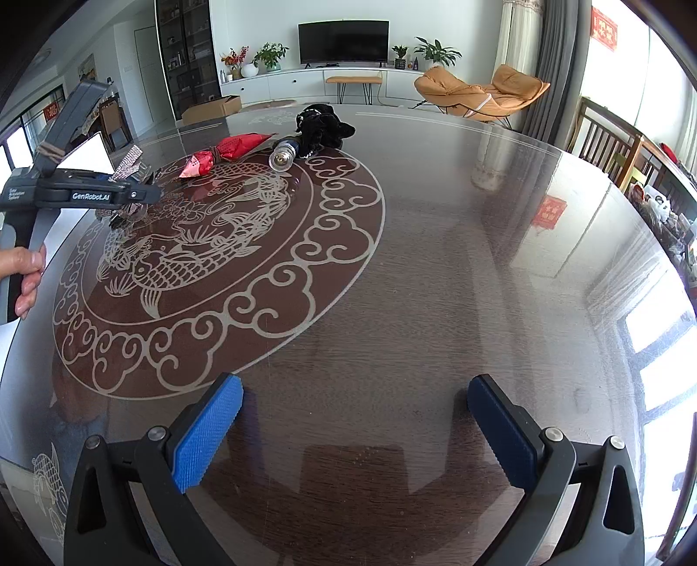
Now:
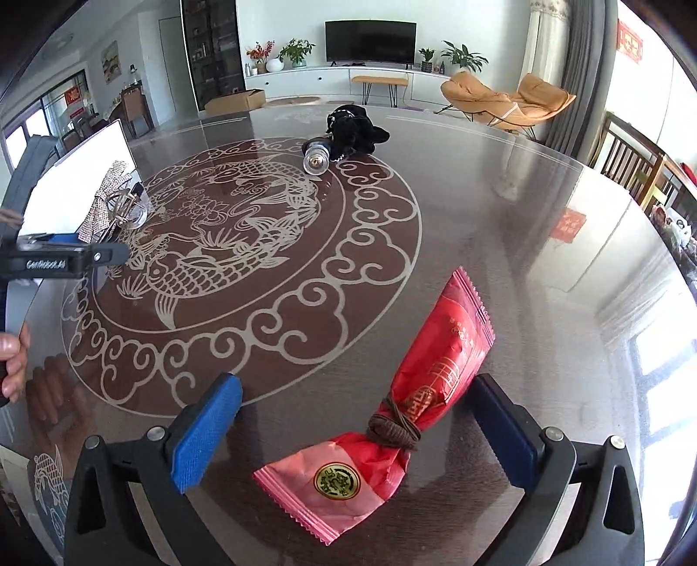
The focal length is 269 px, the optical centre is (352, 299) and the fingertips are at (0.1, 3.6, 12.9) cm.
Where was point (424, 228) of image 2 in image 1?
[388, 212]
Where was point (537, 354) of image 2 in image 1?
[525, 340]
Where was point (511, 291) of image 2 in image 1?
[495, 279]
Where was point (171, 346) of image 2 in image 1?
[156, 334]
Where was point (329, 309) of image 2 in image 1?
[298, 287]
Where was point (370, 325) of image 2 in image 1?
[335, 299]
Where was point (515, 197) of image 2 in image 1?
[494, 188]
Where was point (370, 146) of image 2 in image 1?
[337, 141]
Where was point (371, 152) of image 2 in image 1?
[339, 146]
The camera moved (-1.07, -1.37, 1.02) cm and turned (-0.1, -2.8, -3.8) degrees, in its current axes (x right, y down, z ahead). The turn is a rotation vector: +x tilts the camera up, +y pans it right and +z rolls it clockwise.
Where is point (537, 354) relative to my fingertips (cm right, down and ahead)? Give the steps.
In image 1: (525, 340)
Lens distortion: too large to triangulate
Depth by eye: about 12.2 cm
Right of the camera: about 10.4 cm
Down from the camera: about 3.1 cm
Offset = (right, down, depth) - fingertips = (10.4, 3.1, 12.2) - (0.1, 3.6, 12.9) = (10.3, -0.5, -0.7) cm
Between the fingers? no
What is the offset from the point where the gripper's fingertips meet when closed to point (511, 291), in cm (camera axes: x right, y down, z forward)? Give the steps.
In image 1: (495, 279)
Lens distortion: too large to triangulate
Depth by eye: about 14.8 cm
Right of the camera: about 10.0 cm
Down from the camera: about -0.5 cm
Offset = (right, down, depth) - fingertips = (10.0, -0.5, 14.8) - (0.1, 3.6, 12.9) = (9.9, -4.1, 1.9) cm
Between the fingers? no
